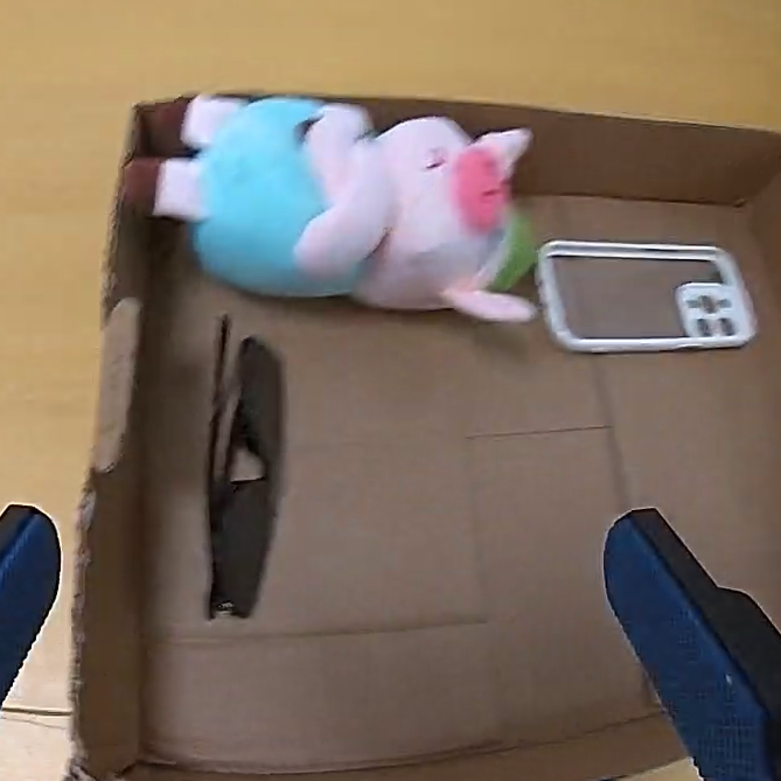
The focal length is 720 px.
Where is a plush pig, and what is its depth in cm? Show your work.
Position in the image: (293, 197)
Opposite edges: (323, 296), (344, 106)
Apparent size = sqrt((344 - 323)^2 + (296 - 106)^2) = 191 px
Real size ≈ 9.4 cm
Depth = focal length * real size / apparent size = 720 * 9.4 / 191 = 35.4 cm
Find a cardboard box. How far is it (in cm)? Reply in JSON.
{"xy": [430, 656], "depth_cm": 31.0}
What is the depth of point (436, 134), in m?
0.34
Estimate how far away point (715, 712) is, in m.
0.07
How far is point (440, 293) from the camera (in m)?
0.36
